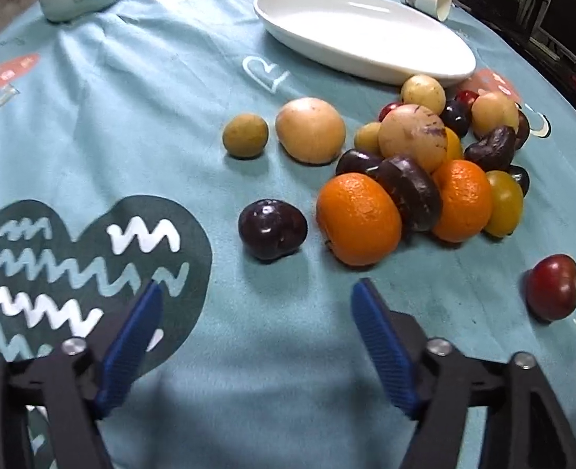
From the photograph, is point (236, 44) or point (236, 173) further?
point (236, 44)

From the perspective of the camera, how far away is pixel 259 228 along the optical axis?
146 millimetres

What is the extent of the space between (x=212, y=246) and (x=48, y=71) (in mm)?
269

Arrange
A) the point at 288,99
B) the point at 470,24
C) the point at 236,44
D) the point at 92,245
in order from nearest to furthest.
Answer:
the point at 92,245
the point at 288,99
the point at 236,44
the point at 470,24

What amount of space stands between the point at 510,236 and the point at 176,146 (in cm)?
23.7

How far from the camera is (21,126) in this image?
182 millimetres

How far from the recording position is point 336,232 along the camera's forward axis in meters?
0.144

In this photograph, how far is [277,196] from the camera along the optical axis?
7.09 inches

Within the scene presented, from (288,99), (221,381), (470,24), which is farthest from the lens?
(470,24)

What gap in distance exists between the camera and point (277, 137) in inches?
8.17

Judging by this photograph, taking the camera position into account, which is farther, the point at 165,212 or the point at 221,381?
the point at 165,212

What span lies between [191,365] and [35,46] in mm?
416

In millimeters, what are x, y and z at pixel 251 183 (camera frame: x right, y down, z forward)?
(-21, -29, 184)

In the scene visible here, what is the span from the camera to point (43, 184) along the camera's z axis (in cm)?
15.9

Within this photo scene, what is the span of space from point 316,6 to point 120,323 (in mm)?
423

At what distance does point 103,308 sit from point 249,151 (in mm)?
121

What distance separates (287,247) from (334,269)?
28 millimetres

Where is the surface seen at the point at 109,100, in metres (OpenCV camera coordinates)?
(-0.139, -0.102, 0.207)

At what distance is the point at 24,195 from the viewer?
0.151 meters

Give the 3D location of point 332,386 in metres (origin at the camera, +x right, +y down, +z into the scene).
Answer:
(0.020, 0.066, 0.127)

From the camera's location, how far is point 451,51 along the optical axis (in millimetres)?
304

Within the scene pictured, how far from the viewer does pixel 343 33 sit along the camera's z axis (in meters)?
0.311
